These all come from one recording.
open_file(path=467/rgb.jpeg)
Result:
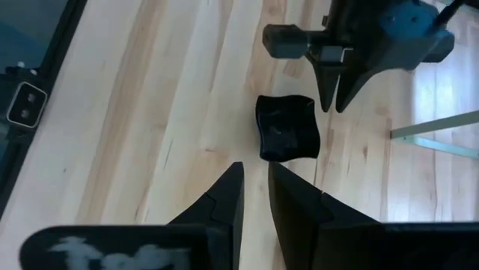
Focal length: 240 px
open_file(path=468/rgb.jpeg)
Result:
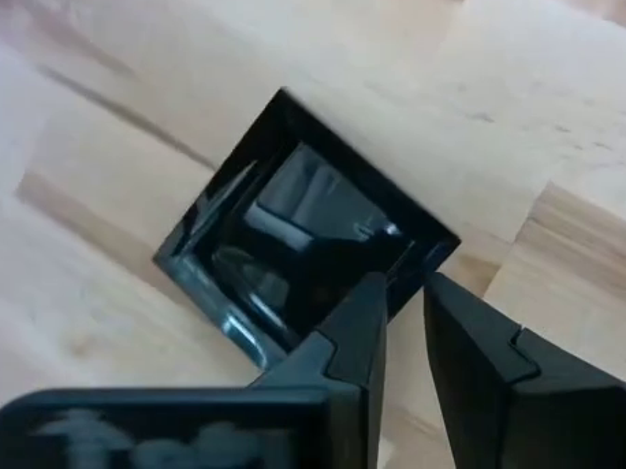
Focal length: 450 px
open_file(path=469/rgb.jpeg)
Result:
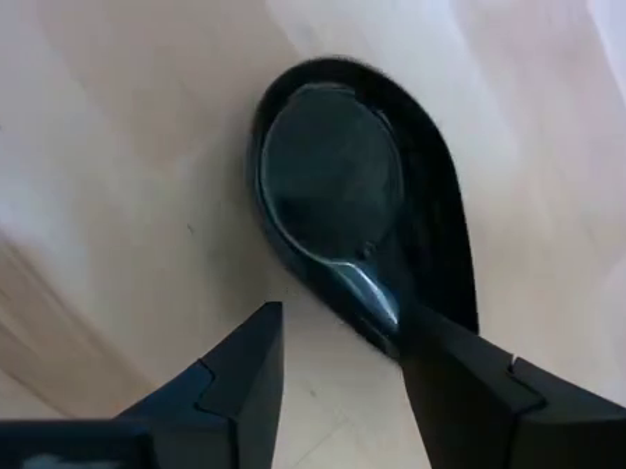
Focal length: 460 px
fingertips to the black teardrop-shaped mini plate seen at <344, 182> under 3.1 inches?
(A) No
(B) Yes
B
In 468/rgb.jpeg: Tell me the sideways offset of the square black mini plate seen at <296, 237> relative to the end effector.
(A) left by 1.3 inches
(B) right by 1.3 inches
A
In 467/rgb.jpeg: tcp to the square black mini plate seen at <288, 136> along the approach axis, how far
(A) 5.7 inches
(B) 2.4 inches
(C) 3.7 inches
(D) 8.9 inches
D
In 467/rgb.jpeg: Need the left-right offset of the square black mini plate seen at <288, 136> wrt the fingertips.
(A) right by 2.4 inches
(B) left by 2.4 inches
A
